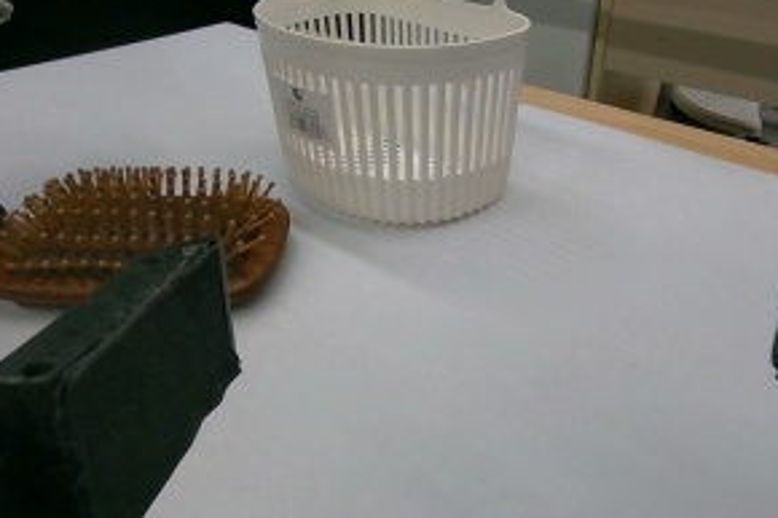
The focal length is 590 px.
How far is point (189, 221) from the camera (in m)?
0.282
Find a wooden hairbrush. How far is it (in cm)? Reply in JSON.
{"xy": [108, 213], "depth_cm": 28.1}
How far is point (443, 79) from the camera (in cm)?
27.1
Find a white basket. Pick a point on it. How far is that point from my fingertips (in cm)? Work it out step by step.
Where the fingertips would meet: pixel (498, 253), depth ≈ 11.2 cm
White basket: pixel (393, 60), depth ≈ 26.2 cm
Ahead = object depth − fingertip depth = 26.2 − 11.2 = 15.0 cm
Right of the fingertips ≈ -3.5 cm
Down from the fingertips ≈ -7.8 cm
Total distance = √(ahead² + right² + down²) = √(15.0² + (-3.5)² + (-7.8)²) = 17.3 cm
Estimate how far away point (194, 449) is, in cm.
19.6
